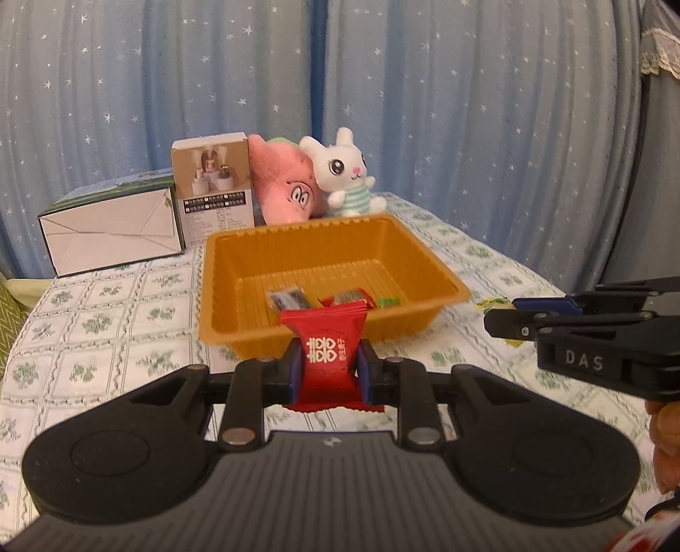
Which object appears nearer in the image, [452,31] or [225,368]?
[225,368]

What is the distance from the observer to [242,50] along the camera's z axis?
62.1 cm

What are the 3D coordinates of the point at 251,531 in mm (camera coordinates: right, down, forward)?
(-12, 41, 35)

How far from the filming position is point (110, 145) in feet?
2.174

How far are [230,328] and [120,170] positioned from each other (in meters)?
0.699

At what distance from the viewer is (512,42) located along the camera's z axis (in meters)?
0.626

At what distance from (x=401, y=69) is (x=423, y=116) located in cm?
14.7

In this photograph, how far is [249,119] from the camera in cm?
71.4

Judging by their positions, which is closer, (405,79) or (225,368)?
(225,368)

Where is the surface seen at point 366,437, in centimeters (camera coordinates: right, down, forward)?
(0.7, 3.6, 6.0)

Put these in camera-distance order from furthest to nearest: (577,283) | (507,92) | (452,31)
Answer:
1. (577,283)
2. (507,92)
3. (452,31)

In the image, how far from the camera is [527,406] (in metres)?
0.063

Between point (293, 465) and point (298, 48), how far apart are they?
0.757 m

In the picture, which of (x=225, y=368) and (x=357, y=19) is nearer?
(x=225, y=368)

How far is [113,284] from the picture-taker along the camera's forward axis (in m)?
0.420

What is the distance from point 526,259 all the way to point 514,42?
805 mm

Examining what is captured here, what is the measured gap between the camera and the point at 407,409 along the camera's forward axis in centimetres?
7.1

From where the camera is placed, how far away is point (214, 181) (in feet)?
1.624

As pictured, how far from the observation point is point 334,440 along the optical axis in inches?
2.36

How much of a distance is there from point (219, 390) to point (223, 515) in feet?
0.179

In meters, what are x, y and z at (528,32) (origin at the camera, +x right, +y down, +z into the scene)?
(0.605, -0.725, 0.621)

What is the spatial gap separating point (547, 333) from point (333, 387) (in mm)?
101

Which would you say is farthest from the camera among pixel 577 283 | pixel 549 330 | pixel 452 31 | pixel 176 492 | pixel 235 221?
pixel 577 283
